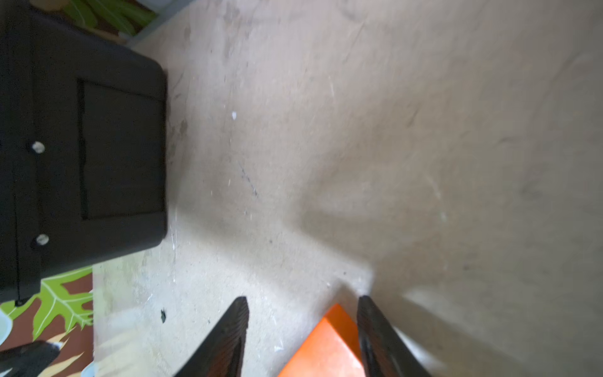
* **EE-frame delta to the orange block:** 1 centimetre right, 2 centimetres down, 1 centimetre back
